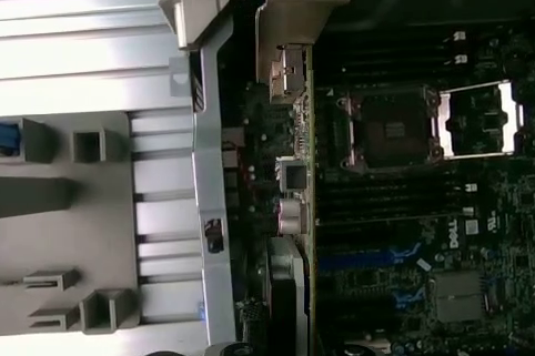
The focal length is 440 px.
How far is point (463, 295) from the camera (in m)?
0.404
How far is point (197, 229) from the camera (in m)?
0.420
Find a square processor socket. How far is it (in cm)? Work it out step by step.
Position in the image: (393, 124)
Edges: (349, 131), (437, 126)
Span in the image = sqrt((437 - 349)^2 + (131 - 126)^2) = 88 px
Physical span ≈ 8.1 cm
Distance from the camera = focal length * physical span / span in the image = 440 * 8.1 / 88 = 40.5 cm
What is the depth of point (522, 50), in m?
0.404
